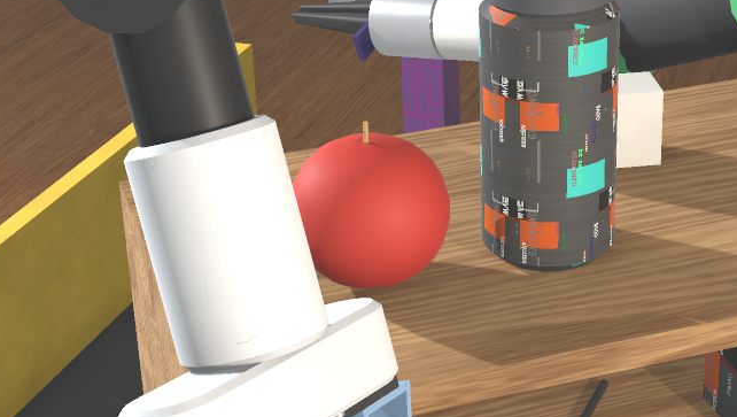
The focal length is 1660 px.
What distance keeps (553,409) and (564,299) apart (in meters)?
0.276

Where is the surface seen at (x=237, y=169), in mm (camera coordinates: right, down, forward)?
(-43, -13, 549)

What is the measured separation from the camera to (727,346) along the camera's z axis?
30.48 inches

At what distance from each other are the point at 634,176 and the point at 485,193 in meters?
0.130

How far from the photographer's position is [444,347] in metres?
0.755

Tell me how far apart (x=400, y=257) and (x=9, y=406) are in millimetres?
762

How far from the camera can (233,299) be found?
0.552 m

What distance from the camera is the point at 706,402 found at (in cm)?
105.2

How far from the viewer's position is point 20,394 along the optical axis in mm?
1462

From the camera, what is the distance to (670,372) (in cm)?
108.6

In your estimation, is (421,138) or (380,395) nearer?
(380,395)

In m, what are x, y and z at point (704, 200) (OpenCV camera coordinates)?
(0.179, -0.004, 0.881)

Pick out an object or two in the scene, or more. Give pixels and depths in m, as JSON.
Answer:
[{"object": "jar", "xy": [549, 108], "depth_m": 0.772}]

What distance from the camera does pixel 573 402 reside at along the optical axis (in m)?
1.059

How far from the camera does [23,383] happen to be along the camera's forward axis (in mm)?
1464

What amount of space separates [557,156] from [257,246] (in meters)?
0.265
